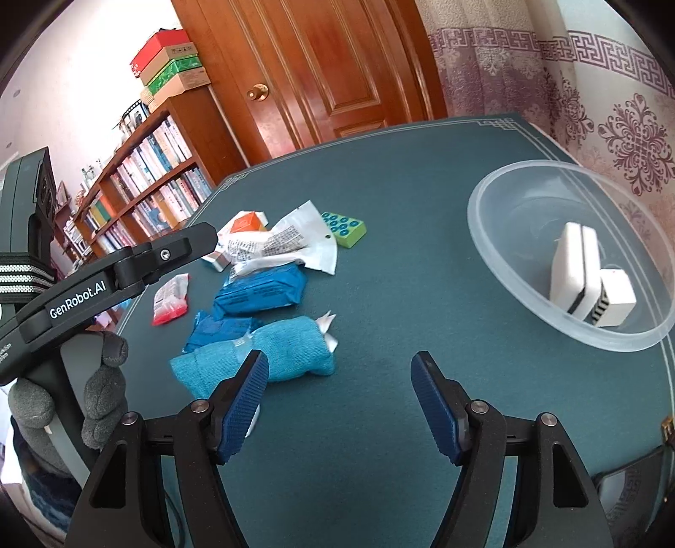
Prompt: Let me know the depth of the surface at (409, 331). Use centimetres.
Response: 17.8 cm

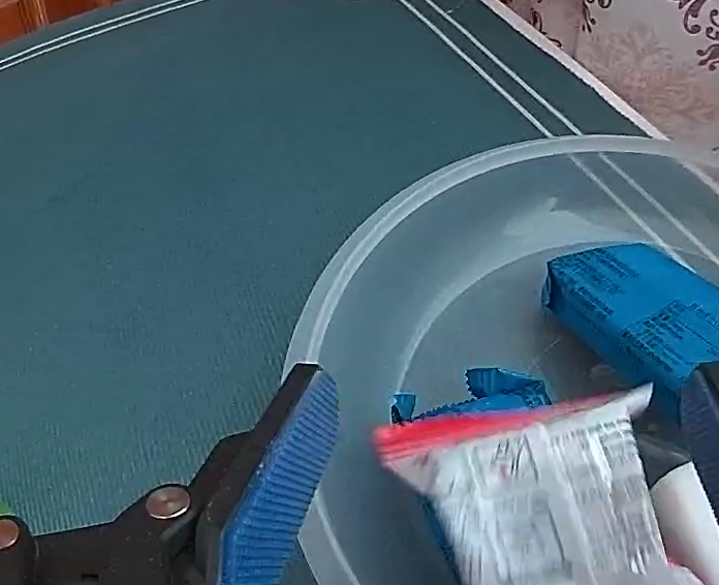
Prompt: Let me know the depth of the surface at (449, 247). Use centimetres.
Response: 22.8 cm

